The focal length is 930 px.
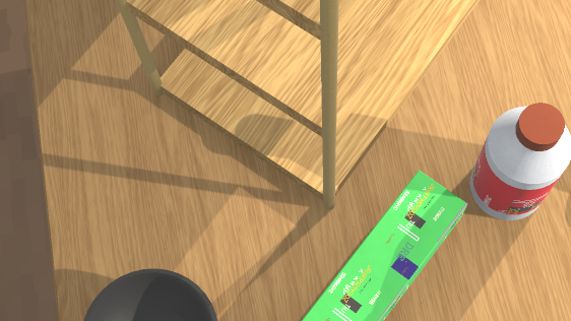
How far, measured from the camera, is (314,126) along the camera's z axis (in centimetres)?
60.7

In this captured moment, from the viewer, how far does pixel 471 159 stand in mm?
750

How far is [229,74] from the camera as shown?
630mm

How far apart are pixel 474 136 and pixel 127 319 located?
0.311 m

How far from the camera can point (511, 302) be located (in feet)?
2.326

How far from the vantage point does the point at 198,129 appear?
76.9 centimetres

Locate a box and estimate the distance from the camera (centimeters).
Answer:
[381, 268], 68.5 centimeters

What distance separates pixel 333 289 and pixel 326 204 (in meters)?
0.076

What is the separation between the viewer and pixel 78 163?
2.506 ft

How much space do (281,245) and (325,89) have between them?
0.232 m

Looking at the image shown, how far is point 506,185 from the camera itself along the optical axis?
66.5 centimetres

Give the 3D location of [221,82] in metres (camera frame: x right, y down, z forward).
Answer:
(-0.052, -0.064, 0.765)

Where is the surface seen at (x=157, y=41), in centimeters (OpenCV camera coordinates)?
(-10.9, -10.2, 79.9)

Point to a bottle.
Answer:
[521,161]

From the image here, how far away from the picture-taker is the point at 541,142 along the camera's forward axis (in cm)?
61.8
